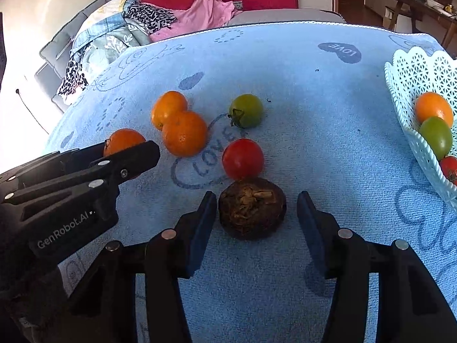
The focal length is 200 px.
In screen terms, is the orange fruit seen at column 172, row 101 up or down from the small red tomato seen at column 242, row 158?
Up
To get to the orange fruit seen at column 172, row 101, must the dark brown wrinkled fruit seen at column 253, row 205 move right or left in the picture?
Left
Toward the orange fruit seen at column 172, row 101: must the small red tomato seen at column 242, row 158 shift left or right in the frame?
Left
